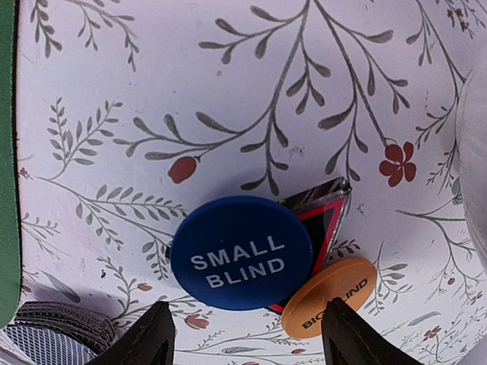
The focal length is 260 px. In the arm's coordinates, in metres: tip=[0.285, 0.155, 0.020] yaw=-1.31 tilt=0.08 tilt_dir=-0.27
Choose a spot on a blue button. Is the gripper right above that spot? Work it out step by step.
Blue button: at (242, 251)
Where the gripper would land: (248, 313)
Error right in the image ≈ -0.001 m
Error up in the image ≈ 0.033 m
Image right, in the arm's axes = (cos(yaw), sin(yaw)) = (cos(-1.31), sin(-1.31)) = (0.258, -0.966)
Image up, in the arm's axes = (-sin(yaw), cos(yaw)) = (0.966, 0.258)
Move = error right · image right + error up · image up = -0.001 · (0.258, -0.966) + 0.033 · (0.966, 0.258) = (0.032, 0.009) m
Goal = tip + move = (0.285, 0.155) + (0.032, 0.009) = (0.317, 0.164) m
Distance to move = √(0.032² + 0.009²) = 0.033 m
Lined up (within 0.02 m)? 0.033 ≥ 0.02, so no
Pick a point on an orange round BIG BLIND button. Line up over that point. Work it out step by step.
Orange round BIG BLIND button: at (351, 279)
Where the gripper would land: (248, 313)
Error right in the image ≈ 0.044 m
Error up in the image ≈ 0.008 m
Image right, in the arm's axes = (cos(yaw), sin(yaw)) = (cos(-1.31), sin(-1.31)) = (0.258, -0.966)
Image up, in the arm's axes = (-sin(yaw), cos(yaw)) = (0.966, 0.258)
Move = error right · image right + error up · image up = 0.044 · (0.258, -0.966) + 0.008 · (0.966, 0.258) = (0.019, -0.040) m
Goal = tip + move = (0.285, 0.155) + (0.019, -0.040) = (0.304, 0.115) m
Distance to move = √(0.019² + (-0.040)²) = 0.044 m
Lined up to begin with (within 0.02 m)? 0.044 ≥ 0.02, so no
